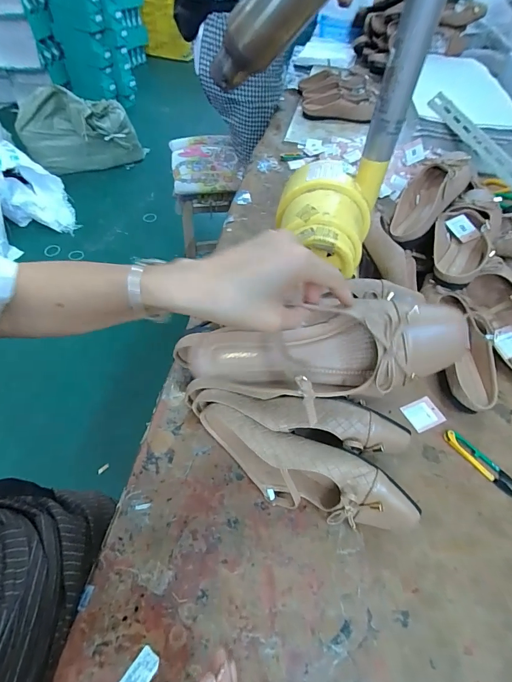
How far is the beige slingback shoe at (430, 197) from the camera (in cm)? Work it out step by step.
Opposite edges: (466, 155), (392, 238)
Real size across the line of sight ≈ 19.1 cm
Apparent size = √((466 - 392)² + (238 - 155)²) = 111 px
Focal length ≈ 350 px
Depth = focal length · real size / apparent size = 350 · 19.1 / 111 = 60.2 cm
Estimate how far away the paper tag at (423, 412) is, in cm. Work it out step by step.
Opposite edges: (408, 422), (437, 407)
Real size across the line of sight ≈ 4.4 cm
Apparent size = √((437 - 408)² + (422 - 407)²) = 33 px
Depth = focal length · real size / apparent size = 350 · 4.4 / 33 = 46.7 cm
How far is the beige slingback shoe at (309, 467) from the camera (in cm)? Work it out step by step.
Opposite edges: (207, 432), (420, 513)
Real size across the line of sight ≈ 24.7 cm
Apparent size = √((420 - 207)² + (513 - 432)²) = 228 px
Depth = focal length · real size / apparent size = 350 · 24.7 / 228 = 37.9 cm
